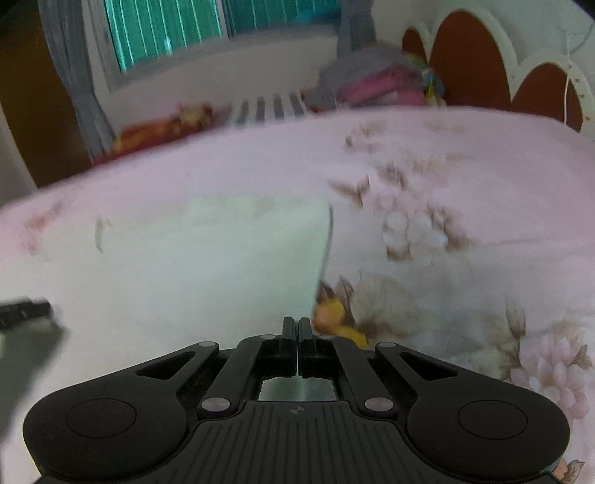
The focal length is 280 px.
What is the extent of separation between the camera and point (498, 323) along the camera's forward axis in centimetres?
15.2

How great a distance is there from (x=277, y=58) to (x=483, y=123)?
4.873ft

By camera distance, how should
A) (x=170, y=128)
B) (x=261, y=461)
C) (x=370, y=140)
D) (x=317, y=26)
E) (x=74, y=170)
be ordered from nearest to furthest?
(x=261, y=461) < (x=370, y=140) < (x=170, y=128) < (x=317, y=26) < (x=74, y=170)

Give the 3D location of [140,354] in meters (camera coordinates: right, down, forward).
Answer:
(-0.115, 0.069, 0.168)

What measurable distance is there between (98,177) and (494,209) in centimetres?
61.3

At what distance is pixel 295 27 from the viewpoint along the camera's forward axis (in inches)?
49.88

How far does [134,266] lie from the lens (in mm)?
229

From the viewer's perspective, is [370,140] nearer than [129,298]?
No

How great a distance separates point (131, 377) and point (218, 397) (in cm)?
2.6

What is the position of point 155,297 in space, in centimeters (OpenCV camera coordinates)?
(-11.6, 3.1, 20.2)

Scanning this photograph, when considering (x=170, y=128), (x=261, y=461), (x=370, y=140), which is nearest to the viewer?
(x=261, y=461)

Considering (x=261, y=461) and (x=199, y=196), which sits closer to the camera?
(x=261, y=461)

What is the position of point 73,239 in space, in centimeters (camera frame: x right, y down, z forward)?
(-30.5, -2.7, 28.2)

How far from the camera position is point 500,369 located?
5.17 inches

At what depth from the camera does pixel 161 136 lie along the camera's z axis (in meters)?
1.040

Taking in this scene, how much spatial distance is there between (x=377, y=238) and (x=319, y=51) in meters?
1.708

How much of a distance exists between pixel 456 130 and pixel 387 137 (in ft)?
0.436

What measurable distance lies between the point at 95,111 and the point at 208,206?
1.876m

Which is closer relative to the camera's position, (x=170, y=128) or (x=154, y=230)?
(x=154, y=230)

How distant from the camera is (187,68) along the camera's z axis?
4.393ft

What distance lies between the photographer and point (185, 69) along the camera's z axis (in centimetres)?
134.1

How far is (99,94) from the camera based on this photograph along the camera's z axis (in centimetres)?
127.1

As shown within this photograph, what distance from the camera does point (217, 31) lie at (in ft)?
4.044
